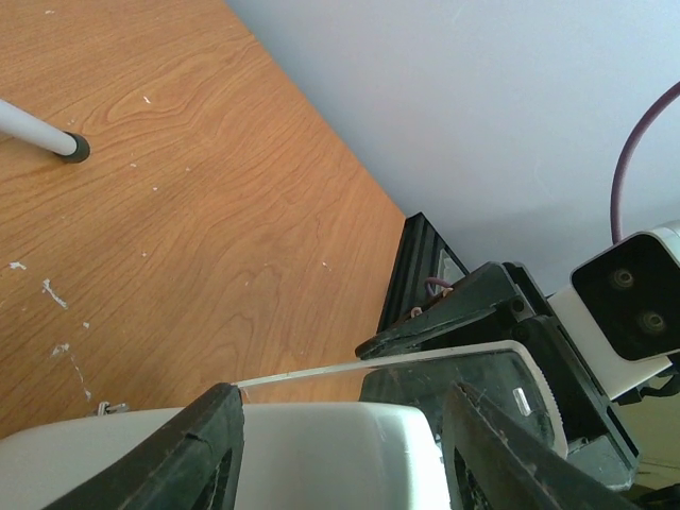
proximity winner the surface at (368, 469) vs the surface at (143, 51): The surface at (368, 469).
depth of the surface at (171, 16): 0.428 metres.
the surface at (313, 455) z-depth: 0.103 metres.
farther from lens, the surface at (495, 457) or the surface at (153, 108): The surface at (153, 108).
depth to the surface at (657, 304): 0.150 metres.
